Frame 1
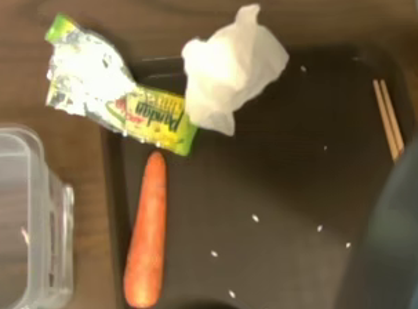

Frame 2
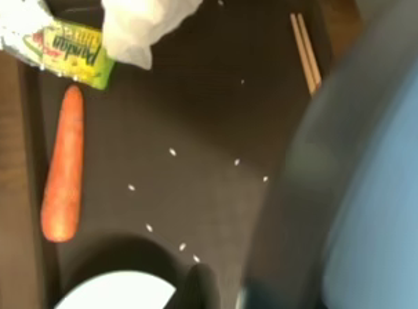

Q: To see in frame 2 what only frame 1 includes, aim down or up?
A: up
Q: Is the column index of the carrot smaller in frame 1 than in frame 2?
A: no
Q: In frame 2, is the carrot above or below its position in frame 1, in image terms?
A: above
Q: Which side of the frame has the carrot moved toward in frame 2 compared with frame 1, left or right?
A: left
